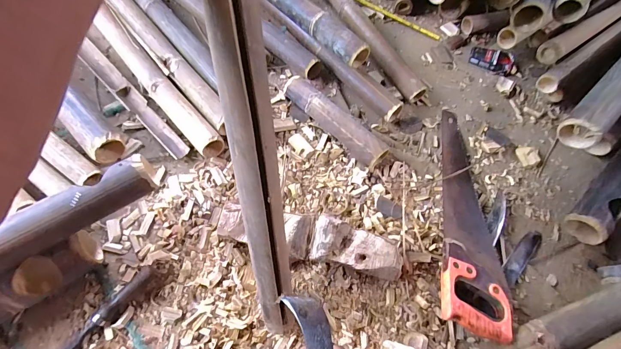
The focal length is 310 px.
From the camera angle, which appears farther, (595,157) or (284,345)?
(595,157)

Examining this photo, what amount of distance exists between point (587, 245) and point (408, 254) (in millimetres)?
396

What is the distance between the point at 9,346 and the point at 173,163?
37.8 cm

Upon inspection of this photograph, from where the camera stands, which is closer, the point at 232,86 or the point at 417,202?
the point at 232,86

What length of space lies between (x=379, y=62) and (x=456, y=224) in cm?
44.4

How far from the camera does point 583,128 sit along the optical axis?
0.61m

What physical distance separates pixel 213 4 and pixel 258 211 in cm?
23.4

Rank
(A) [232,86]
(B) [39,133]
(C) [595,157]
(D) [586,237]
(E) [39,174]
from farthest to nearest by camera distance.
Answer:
(C) [595,157], (D) [586,237], (E) [39,174], (A) [232,86], (B) [39,133]

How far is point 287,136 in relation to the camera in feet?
2.27

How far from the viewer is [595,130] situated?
583mm

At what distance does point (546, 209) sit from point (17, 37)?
2.841ft

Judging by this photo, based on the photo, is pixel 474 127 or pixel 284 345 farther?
pixel 474 127

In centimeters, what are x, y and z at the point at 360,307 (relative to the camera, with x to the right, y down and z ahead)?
(8.9, 23.7, 55.7)

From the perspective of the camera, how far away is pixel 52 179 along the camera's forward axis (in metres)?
0.57

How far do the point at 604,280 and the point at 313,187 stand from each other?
1.927 feet

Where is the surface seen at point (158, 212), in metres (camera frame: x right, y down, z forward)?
(-0.288, 0.073, 0.595)

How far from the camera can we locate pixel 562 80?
72.4cm

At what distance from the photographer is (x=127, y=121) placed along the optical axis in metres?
0.67

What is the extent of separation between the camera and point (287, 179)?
2.110 feet

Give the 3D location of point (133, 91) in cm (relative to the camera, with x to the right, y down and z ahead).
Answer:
(-39.1, -18.3, 69.2)

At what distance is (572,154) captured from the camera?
0.75 metres

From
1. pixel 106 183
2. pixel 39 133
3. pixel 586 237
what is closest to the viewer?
pixel 39 133

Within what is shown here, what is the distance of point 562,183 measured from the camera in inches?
28.34
